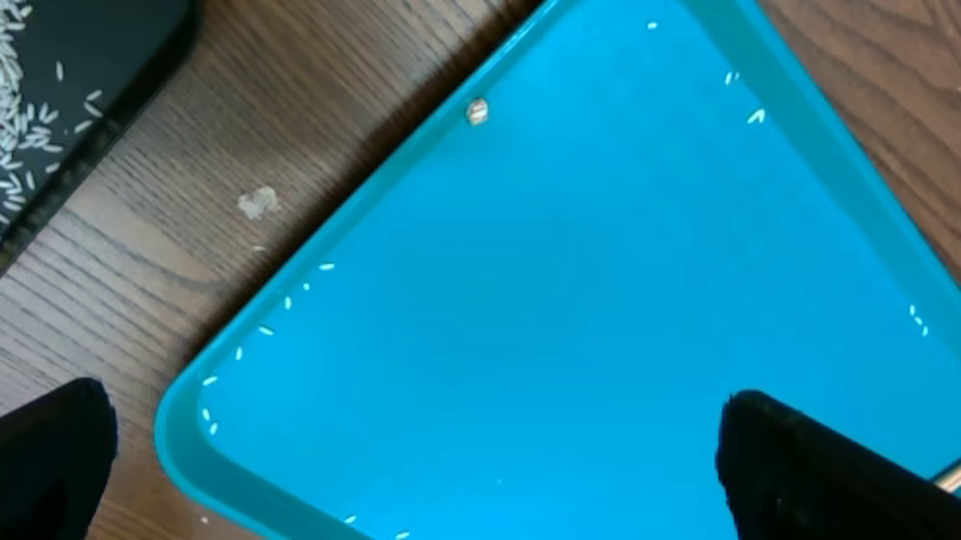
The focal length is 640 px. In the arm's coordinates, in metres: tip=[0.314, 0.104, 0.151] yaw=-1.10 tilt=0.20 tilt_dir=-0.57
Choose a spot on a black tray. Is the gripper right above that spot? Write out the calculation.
Black tray: at (114, 20)
Spot straight below the gripper: (346, 133)
Error right in the picture ≈ -0.076 m
Error up in the picture ≈ 0.043 m
Picture right, in the arm's axes = (cos(yaw), sin(yaw)) = (cos(-1.10), sin(-1.10)) = (0.454, -0.891)
Picture up, in the arm's axes = (-sin(yaw), cos(yaw)) = (0.891, 0.454)
Move = error right * picture right + error up * picture up = -0.076 * (0.454, -0.891) + 0.043 * (0.891, 0.454) = (0.004, 0.087) m
New position = tip + move = (0.314, 0.104) + (0.004, 0.087) = (0.318, 0.191) m
Distance to move = sqrt(0.004^2 + 0.087^2) = 0.087 m
Lined up (within 0.02 m)? 0.087 >= 0.02, so no
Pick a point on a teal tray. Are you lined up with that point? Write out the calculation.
Teal tray: at (615, 255)
Spot straight below the gripper: (346, 133)
Error right in the picture ≈ 0.115 m
Error up in the picture ≈ -0.058 m
Picture right, in the arm's axes = (cos(yaw), sin(yaw)) = (cos(-1.10), sin(-1.10)) = (0.454, -0.891)
Picture up, in the arm's axes = (-sin(yaw), cos(yaw)) = (0.891, 0.454)
Move = error right * picture right + error up * picture up = 0.115 * (0.454, -0.891) + (-0.058) * (0.891, 0.454) = (0.001, -0.129) m
New position = tip + move = (0.314, 0.104) + (0.001, -0.129) = (0.315, -0.025) m
Distance to move = sqrt(0.001^2 + (-0.129)^2) = 0.129 m
Lined up (within 0.02 m)? 0.129 >= 0.02, so no
